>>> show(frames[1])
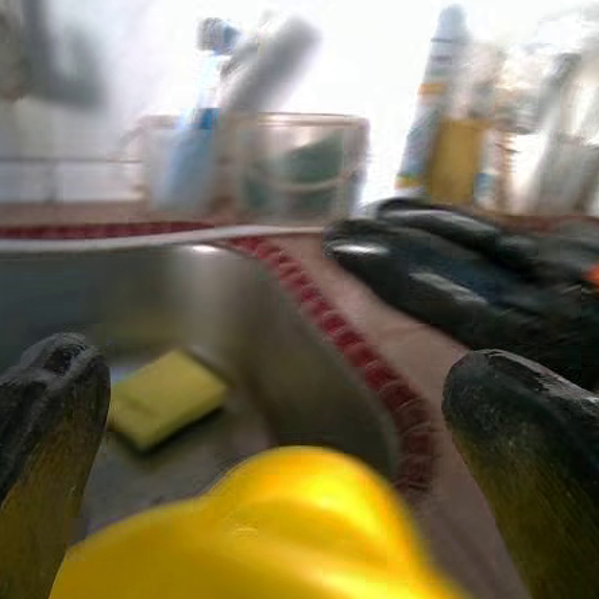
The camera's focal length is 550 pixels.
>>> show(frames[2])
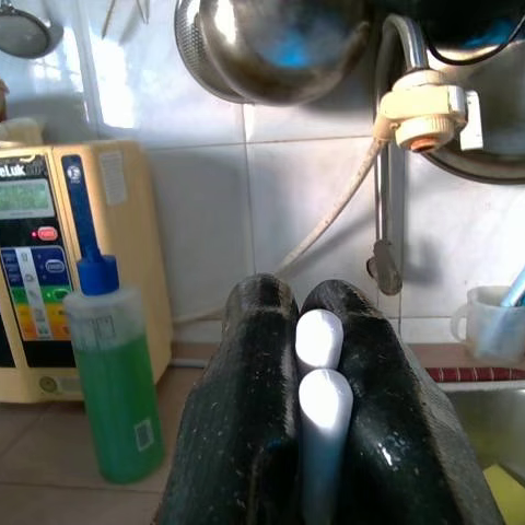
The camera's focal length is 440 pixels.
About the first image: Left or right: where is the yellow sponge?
Left
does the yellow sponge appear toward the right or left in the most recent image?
Right
